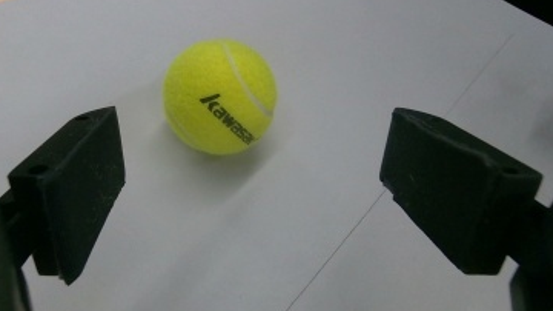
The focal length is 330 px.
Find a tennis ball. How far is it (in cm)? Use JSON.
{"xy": [218, 82], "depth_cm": 16.4}
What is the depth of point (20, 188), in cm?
6.8
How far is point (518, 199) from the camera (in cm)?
6.8
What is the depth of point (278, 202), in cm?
20.2
